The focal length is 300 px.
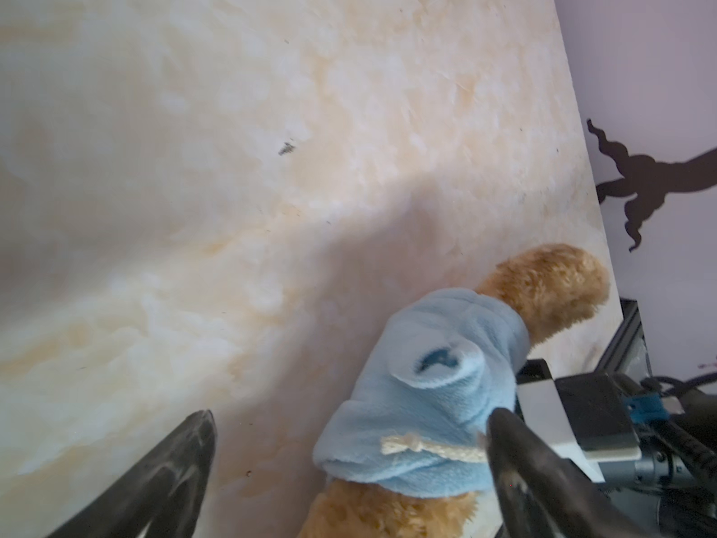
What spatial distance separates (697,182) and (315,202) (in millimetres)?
671

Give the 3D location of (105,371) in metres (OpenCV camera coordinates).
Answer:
(-0.132, 0.050, 0.155)

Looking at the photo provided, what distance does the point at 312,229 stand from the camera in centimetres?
22.8

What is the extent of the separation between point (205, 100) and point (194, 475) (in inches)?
7.64

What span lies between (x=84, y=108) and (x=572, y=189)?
607 millimetres

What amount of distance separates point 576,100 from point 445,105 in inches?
17.66

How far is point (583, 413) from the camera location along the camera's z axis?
0.159m

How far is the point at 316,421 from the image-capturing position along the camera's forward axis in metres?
0.224

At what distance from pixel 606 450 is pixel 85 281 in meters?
0.275

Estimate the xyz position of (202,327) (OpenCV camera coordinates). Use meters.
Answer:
(-0.095, 0.033, 0.182)

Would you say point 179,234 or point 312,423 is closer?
point 179,234

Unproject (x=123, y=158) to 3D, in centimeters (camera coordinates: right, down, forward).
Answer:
(-13.2, -5.8, 16.2)

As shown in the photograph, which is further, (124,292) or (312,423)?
(312,423)

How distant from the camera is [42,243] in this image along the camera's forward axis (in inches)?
5.61

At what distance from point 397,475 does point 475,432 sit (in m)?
0.044

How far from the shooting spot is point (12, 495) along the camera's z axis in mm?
136

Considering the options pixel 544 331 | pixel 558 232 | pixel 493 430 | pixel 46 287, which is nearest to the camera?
pixel 493 430

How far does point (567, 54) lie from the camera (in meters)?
0.577

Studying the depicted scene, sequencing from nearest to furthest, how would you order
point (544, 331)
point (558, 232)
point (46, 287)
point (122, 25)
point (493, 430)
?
point (493, 430)
point (46, 287)
point (122, 25)
point (544, 331)
point (558, 232)

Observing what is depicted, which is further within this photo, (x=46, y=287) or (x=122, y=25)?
(x=122, y=25)

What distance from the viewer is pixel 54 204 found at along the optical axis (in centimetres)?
14.5

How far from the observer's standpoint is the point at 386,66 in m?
0.279

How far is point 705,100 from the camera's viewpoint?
1.574 feet
